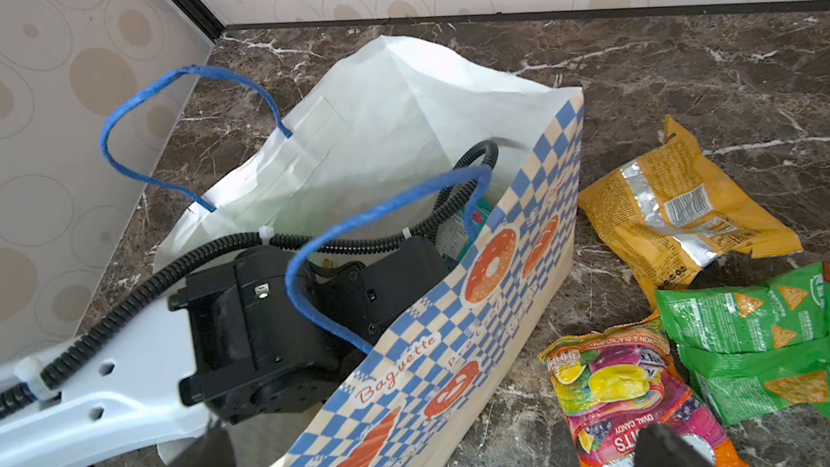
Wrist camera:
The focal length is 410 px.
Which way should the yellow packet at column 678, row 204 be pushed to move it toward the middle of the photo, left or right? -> left
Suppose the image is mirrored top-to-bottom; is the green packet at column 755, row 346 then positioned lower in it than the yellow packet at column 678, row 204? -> no
